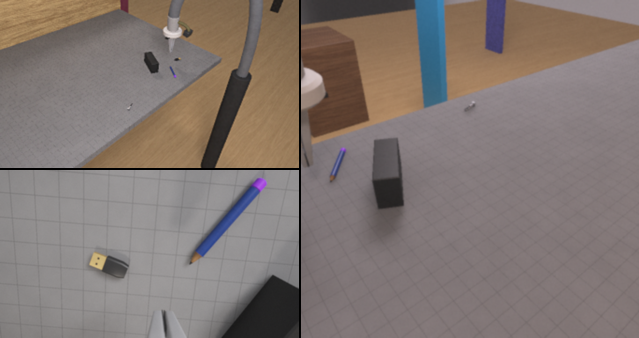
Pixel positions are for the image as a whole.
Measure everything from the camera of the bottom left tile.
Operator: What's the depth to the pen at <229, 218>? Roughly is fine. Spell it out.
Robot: fifteen centimetres
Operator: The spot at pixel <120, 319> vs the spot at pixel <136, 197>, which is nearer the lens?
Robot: the spot at pixel <136, 197>
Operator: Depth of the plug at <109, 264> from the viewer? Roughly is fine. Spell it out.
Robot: sixteen centimetres
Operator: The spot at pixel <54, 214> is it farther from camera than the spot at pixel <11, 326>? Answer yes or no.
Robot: no
